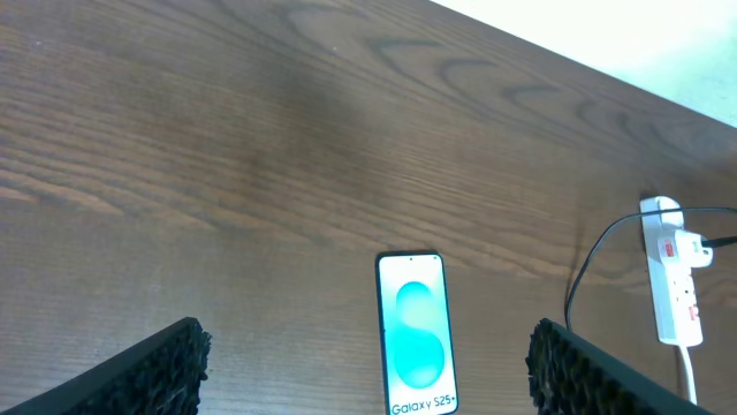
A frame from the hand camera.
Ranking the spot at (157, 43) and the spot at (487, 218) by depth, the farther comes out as the spot at (487, 218).
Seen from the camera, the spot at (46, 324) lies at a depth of 27 cm.
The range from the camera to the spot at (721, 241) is 48 cm.
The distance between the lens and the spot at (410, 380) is 36 cm.
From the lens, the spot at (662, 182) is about 59 cm away.
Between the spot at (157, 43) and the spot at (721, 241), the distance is 70 cm.
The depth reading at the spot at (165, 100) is 34 cm.
